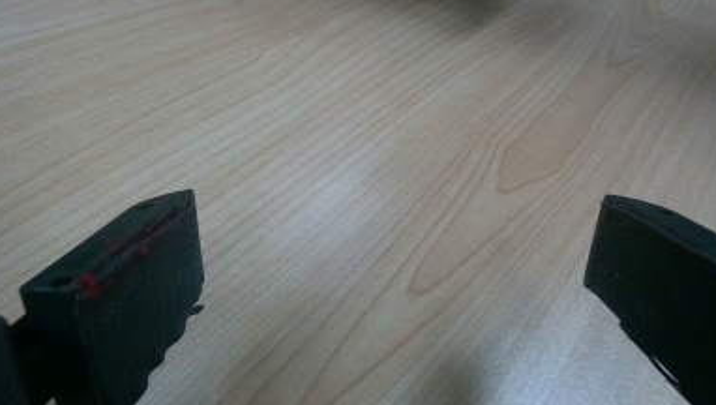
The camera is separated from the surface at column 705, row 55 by 244 millimetres.
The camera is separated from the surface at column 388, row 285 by 131 millimetres.
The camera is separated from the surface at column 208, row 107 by 173 millimetres.
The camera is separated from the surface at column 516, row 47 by 228 millimetres.
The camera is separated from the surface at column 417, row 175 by 161 millimetres.
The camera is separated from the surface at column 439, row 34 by 229 millimetres.
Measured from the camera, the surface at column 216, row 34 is 208 millimetres away.
